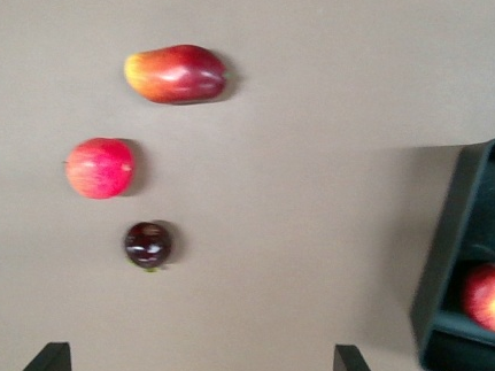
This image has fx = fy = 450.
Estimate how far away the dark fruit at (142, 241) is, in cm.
55.3
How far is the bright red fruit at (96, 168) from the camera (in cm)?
53.7
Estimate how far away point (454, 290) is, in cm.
52.9
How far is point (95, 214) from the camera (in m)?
0.604
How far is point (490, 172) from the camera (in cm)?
49.9
